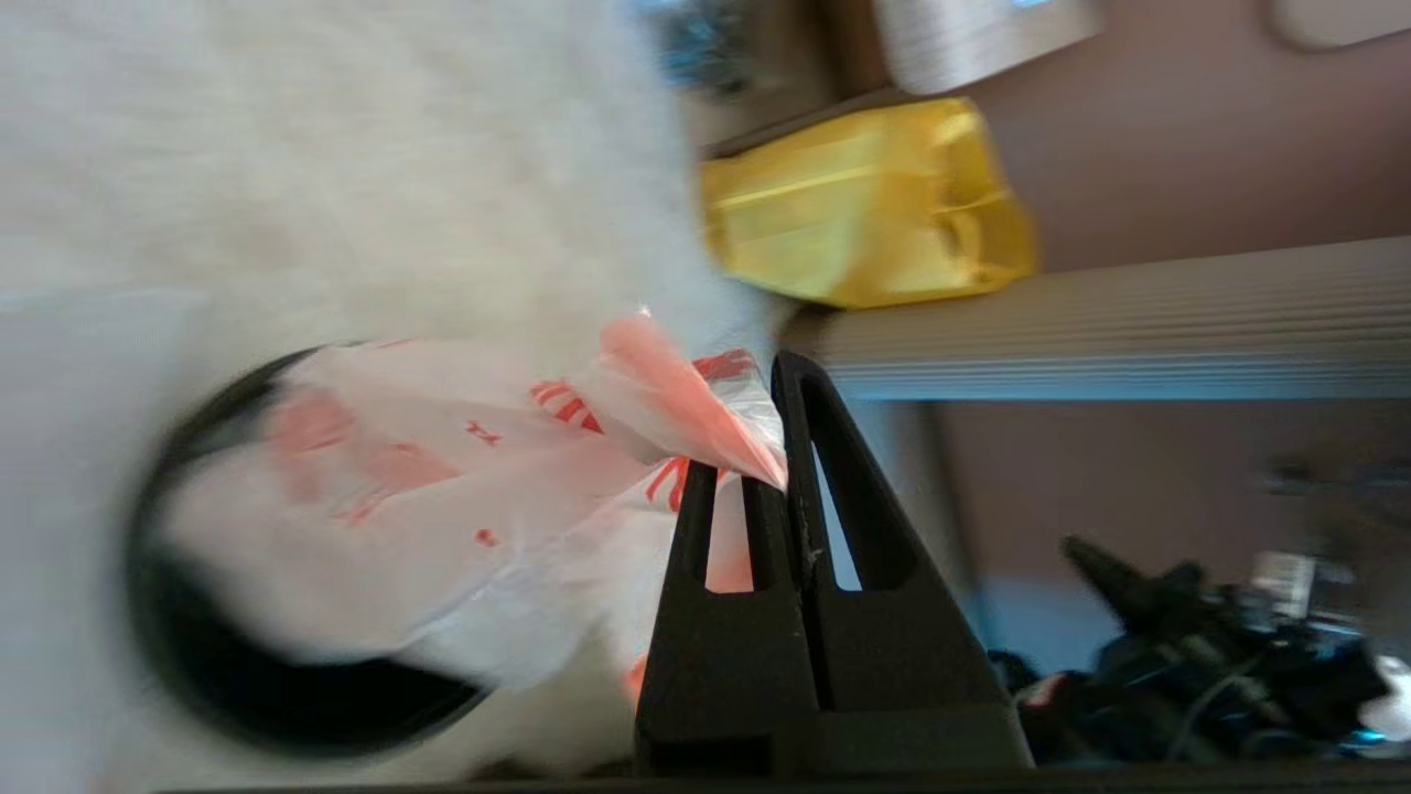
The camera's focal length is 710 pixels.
[request] Please, the length of the bag at (864, 213) (mm)?
[reply] 383
[request] How far off is the bag at (864, 213) from whoever took this picture (mm)?
[reply] 868
